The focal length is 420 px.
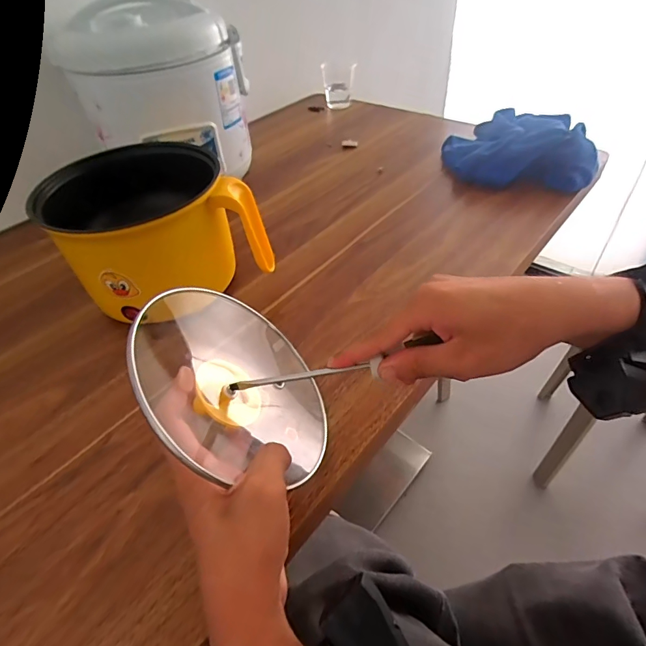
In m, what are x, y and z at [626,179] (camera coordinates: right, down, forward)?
(0.867, -0.411, 1.200)

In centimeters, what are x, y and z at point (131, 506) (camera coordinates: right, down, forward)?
(-13.9, 13.3, 30.5)

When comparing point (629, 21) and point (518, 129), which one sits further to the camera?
point (629, 21)

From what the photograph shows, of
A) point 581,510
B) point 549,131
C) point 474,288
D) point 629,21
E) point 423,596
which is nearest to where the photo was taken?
point 474,288

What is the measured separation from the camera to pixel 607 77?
916mm

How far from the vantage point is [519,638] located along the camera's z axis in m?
0.36

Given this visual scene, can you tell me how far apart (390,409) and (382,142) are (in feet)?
1.82

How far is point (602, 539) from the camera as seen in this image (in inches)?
38.57

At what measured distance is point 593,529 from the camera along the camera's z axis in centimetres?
98.6

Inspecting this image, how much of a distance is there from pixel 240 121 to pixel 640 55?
0.83 m

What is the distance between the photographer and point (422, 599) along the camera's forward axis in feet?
1.16

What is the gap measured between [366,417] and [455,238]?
0.923 ft

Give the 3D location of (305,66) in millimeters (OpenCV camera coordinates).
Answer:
(-72, -1066, 1740)

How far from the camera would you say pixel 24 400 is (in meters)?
0.38

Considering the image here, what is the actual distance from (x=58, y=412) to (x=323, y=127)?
68.0 cm

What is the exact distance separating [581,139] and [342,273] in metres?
0.38

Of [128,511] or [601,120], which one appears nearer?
[128,511]

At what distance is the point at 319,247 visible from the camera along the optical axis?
20.50 inches

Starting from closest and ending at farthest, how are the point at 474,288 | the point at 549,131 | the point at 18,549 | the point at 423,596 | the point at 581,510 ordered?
the point at 474,288 < the point at 18,549 < the point at 423,596 < the point at 549,131 < the point at 581,510

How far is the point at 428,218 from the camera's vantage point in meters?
0.54

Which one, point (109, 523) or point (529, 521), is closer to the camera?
point (109, 523)

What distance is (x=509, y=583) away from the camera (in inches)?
15.84

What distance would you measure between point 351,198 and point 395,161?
5.61 inches
